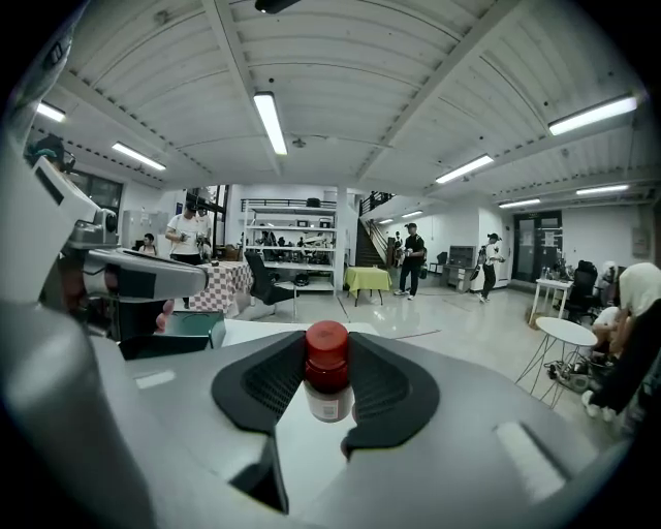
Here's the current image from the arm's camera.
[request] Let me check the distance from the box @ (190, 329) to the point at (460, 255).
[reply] 5.54 metres
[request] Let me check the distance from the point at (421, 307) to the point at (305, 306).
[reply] 2.24 metres
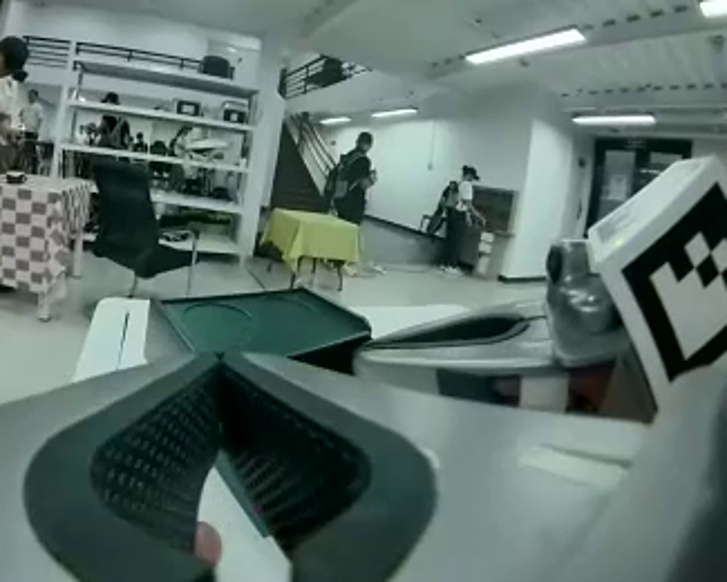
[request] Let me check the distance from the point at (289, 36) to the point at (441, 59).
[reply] 2.15 metres
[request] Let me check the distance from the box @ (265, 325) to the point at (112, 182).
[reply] 1.57 metres
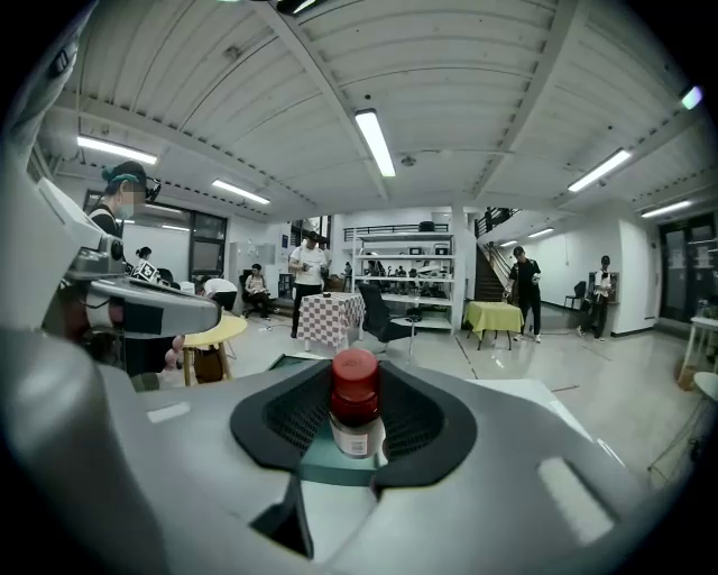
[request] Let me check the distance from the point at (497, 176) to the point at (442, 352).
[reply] 3.15 metres
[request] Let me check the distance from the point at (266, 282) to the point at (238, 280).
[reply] 0.90 metres
